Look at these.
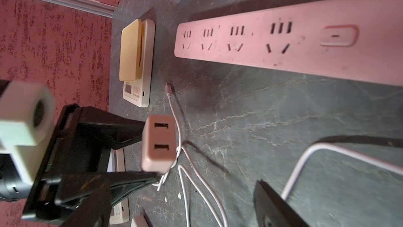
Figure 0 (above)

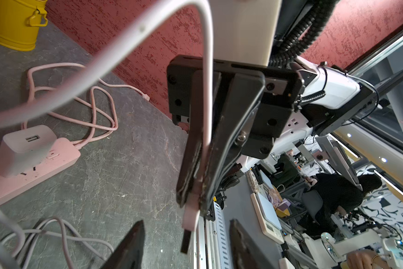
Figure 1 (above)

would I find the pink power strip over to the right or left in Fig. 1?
left

